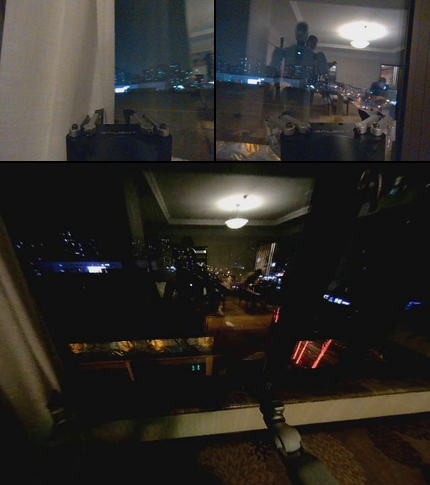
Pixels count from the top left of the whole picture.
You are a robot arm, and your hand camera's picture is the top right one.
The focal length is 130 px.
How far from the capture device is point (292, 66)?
0.10 meters

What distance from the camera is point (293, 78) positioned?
10.5 cm

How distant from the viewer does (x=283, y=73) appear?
0.341 feet

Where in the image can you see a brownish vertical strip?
(420,84)

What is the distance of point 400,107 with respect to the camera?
0.308 feet

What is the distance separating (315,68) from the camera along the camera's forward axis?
0.335ft

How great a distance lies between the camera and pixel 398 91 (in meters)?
0.10

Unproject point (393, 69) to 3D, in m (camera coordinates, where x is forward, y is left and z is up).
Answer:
(0.100, -0.055, 0.009)

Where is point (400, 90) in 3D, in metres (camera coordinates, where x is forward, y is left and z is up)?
(0.095, -0.058, -0.007)

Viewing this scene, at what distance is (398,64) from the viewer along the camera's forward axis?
0.10 metres

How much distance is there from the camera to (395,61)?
97 mm
